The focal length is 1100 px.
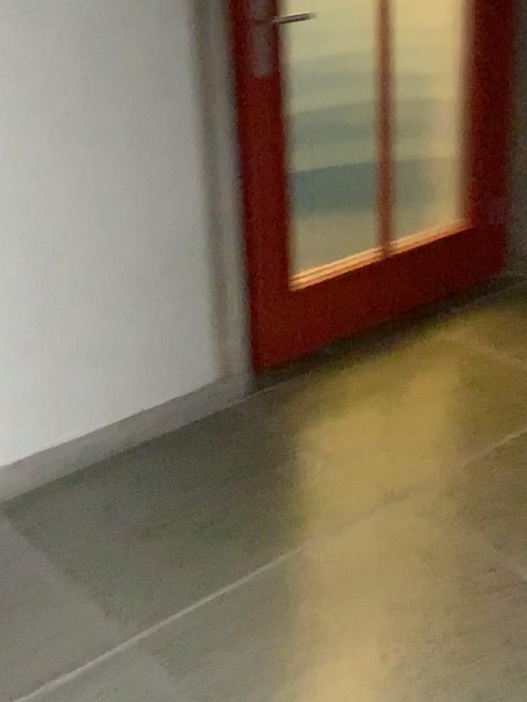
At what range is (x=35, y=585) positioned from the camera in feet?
7.64

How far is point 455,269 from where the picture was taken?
354 centimetres

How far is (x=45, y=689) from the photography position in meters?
2.06

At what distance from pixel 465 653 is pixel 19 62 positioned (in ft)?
4.93

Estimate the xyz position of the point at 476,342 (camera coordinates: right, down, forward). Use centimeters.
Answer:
(63, -3, 328)

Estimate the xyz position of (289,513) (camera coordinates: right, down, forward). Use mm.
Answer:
(59, 364, 2534)

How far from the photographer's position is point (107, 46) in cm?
246

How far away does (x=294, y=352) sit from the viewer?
3.19 m

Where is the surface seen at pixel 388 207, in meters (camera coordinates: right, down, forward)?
(0.38, -0.43, 3.31)

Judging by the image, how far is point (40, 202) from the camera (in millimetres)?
2494

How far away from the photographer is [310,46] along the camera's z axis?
2911 mm

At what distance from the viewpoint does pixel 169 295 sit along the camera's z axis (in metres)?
2.81

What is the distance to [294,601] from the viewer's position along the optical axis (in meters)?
2.25

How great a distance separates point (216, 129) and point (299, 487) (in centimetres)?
89
